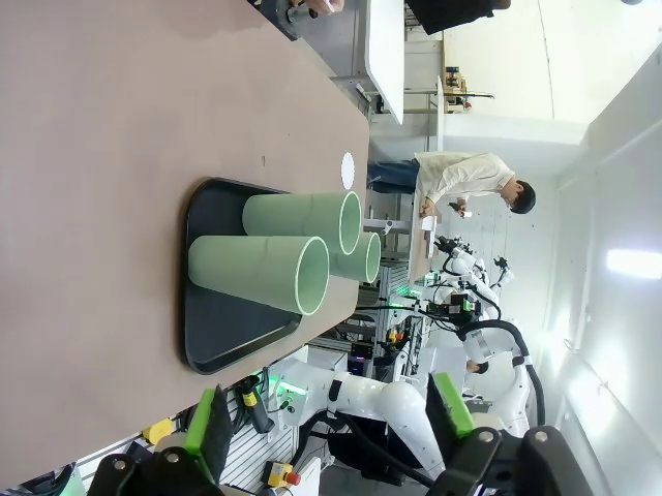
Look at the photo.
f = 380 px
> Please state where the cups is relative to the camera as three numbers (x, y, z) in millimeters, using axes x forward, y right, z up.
(378, -60, -20)
